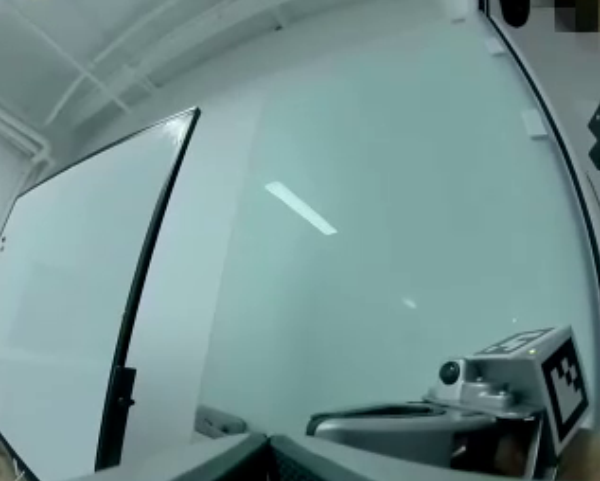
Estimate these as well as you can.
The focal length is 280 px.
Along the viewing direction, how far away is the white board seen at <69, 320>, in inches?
It's about 18.4 inches away.
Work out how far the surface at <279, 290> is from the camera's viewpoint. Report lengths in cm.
76.1 centimeters from the camera.
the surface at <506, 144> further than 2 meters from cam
no
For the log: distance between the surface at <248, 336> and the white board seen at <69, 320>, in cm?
Best guess: 43.8 centimeters.
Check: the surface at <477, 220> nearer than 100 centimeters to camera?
yes
